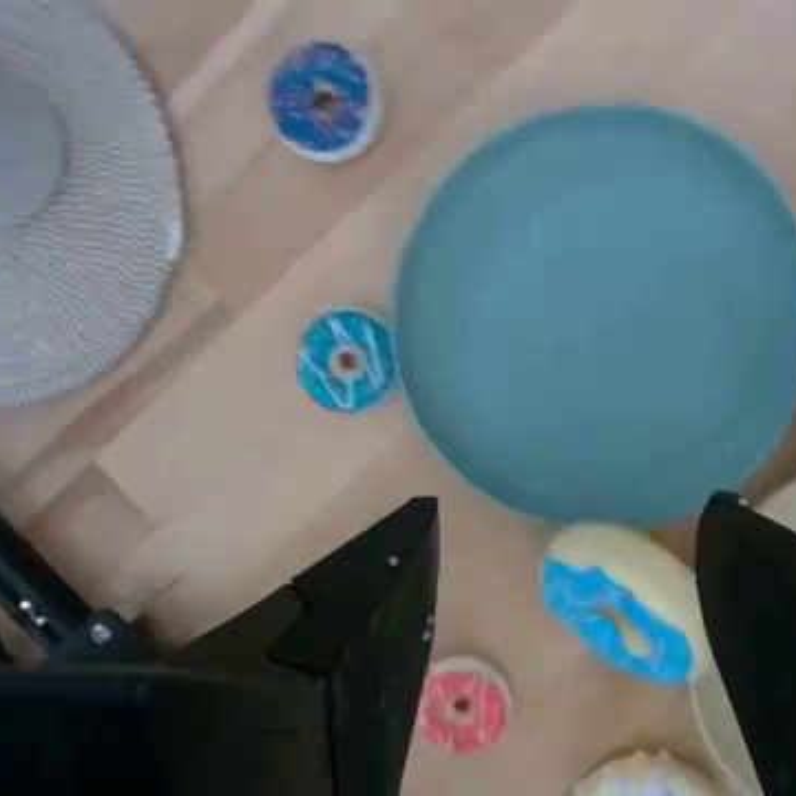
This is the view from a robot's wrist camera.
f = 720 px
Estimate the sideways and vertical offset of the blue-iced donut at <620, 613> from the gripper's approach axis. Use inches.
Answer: Move 1.9 in to the right and 5.1 in down.
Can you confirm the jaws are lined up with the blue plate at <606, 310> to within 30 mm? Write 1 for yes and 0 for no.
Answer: 0
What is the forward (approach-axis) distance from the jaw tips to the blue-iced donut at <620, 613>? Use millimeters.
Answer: The blue-iced donut at <620, 613>: 158 mm.
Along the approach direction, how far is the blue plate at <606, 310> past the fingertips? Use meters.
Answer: 0.226 m more.
